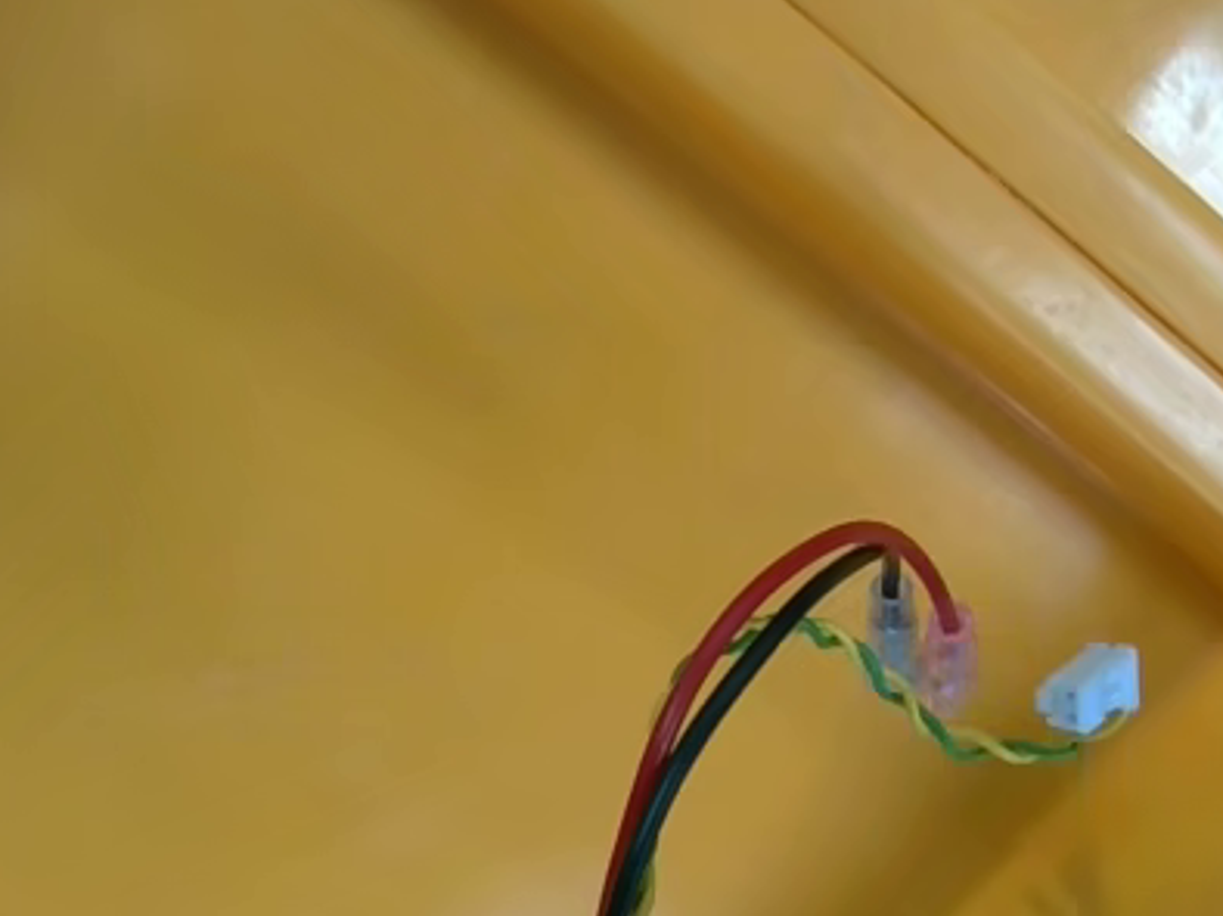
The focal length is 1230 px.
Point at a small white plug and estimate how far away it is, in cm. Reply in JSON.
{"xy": [1097, 684], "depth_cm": 26.1}
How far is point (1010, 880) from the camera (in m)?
0.274
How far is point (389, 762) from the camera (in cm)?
26.1
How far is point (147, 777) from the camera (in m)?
0.260
